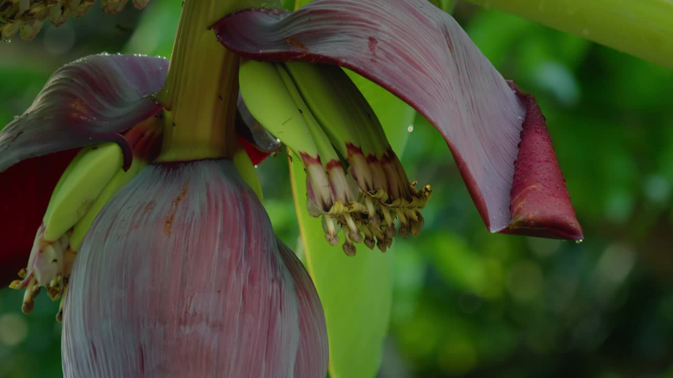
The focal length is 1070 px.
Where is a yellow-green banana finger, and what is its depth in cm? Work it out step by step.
Location: (103, 201)
Edges: (70, 248), (139, 158)
Span in pixels = √((139 - 70)² + (248 - 158)²) = 113 px
Real span ≈ 5.9 cm
Depth = focal length × real span / span in pixels = 1070 × 5.9 / 113 = 55.9 cm
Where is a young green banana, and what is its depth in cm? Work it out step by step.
Location: (80, 188)
Edges: (43, 238), (113, 143)
Span in pixels = √((113 - 43)² + (238 - 143)²) = 118 px
Real span ≈ 6.0 cm
Depth = focal length × real span / span in pixels = 1070 × 6.0 / 118 = 54.4 cm
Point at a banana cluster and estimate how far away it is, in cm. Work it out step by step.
Location: (82, 210)
Edges: (21, 308), (153, 117)
Span in pixels = √((153 - 21)² + (308 - 117)²) = 232 px
Real span ≈ 11.9 cm
Depth = focal length × real span / span in pixels = 1070 × 11.9 / 232 = 54.9 cm
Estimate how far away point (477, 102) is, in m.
0.485
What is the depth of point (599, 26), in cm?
54.2
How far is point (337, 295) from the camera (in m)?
0.643
